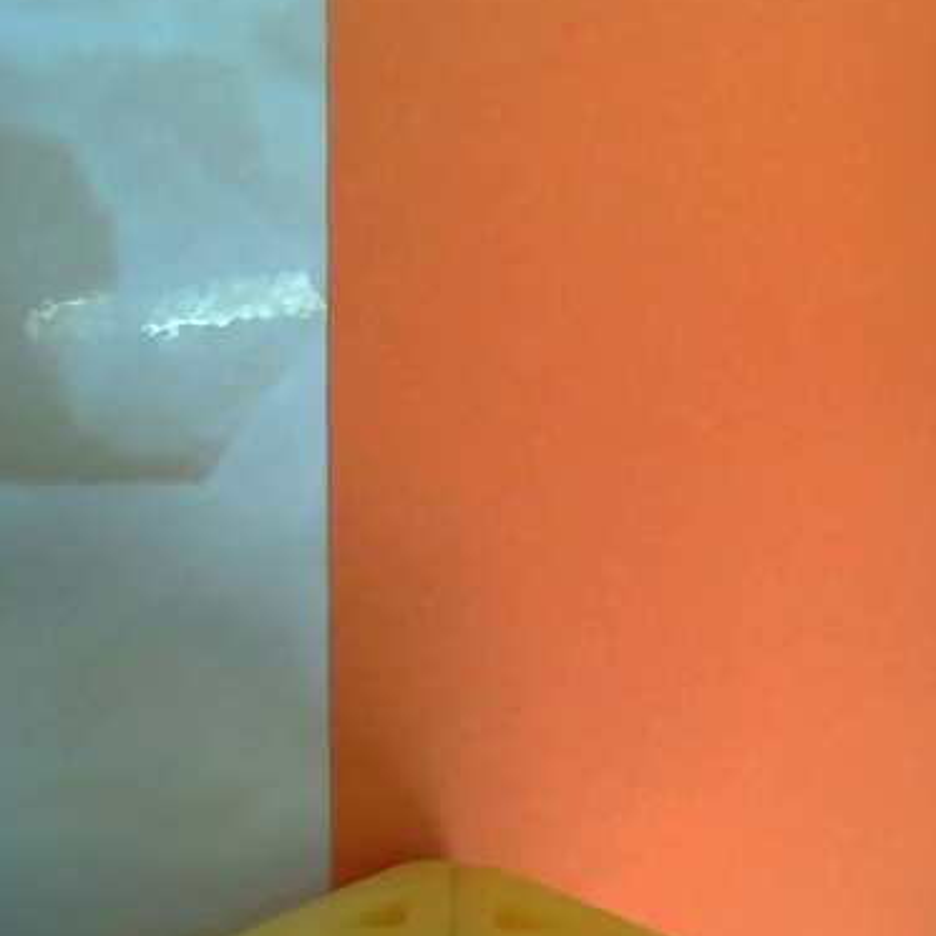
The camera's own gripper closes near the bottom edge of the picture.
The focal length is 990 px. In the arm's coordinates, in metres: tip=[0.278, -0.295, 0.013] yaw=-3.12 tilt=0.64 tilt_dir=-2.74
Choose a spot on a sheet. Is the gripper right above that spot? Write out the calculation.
Sheet: pixel (663, 444)
Where the gripper would land: (447, 911)
Error right in the image ~ 0.025 m
Error up in the image ~ 0.043 m
Image right, in the arm's axes = (cos(yaw), sin(yaw)) = (cos(-3.12), sin(-3.12)) = (-1.000, -0.022)
Image up, in the arm's axes = (-sin(yaw), cos(yaw)) = (0.022, -1.000)
Move = error right * image right + error up * image up = 0.025 * (-1.000, -0.022) + 0.043 * (0.022, -1.000) = (-0.024, -0.044) m
Goal = tip + move = (0.278, -0.295) + (-0.024, -0.044) = (0.254, -0.339) m
Length of the move = sqrt((-0.024)**2 + (-0.044)**2) = 0.050 m
Lined up (within 0.02 m)? 0.050 >= 0.02, so no
